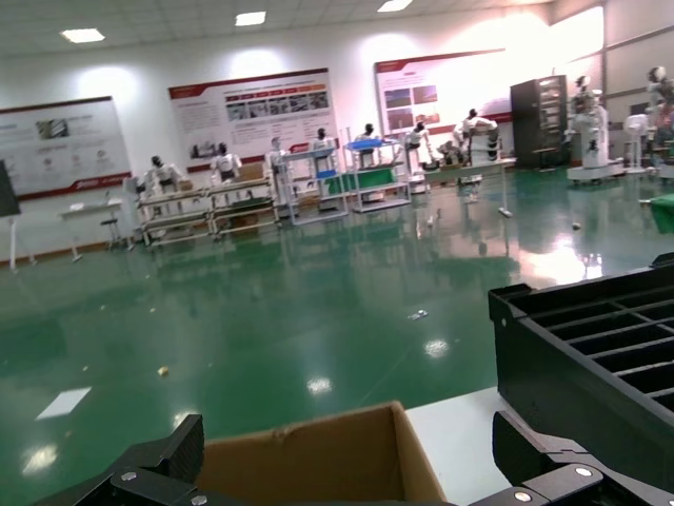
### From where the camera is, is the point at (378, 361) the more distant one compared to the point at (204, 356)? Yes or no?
no

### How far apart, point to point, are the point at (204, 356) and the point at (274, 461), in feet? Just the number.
8.1

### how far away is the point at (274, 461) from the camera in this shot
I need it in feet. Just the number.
1.2

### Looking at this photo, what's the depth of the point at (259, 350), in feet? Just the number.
8.6

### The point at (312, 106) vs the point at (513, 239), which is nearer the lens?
point at (513, 239)

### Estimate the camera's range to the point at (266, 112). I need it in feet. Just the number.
23.7

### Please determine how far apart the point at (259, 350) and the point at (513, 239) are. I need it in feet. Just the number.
8.7

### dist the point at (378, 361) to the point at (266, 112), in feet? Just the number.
19.6

